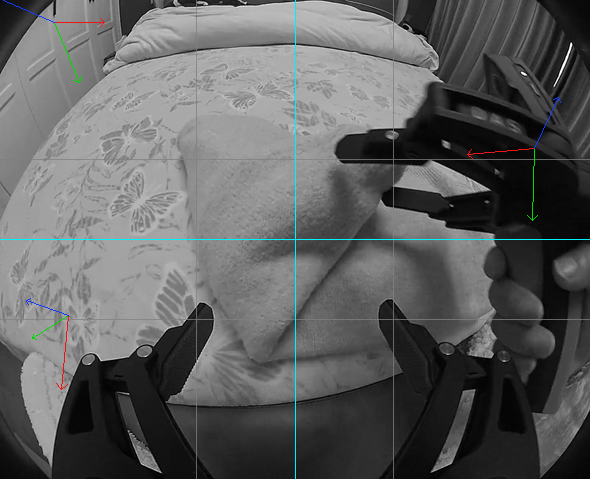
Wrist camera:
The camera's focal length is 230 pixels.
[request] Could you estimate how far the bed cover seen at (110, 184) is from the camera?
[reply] approximately 241 mm
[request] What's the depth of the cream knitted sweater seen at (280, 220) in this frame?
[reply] approximately 151 mm
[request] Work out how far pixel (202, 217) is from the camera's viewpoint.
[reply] approximately 186 mm
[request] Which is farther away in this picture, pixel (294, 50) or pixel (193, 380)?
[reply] pixel (294, 50)
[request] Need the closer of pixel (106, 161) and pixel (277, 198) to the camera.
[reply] pixel (277, 198)
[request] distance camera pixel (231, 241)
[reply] approximately 160 mm
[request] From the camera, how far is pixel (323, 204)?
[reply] approximately 152 mm
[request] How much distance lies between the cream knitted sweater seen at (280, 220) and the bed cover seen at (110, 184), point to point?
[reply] approximately 281 mm
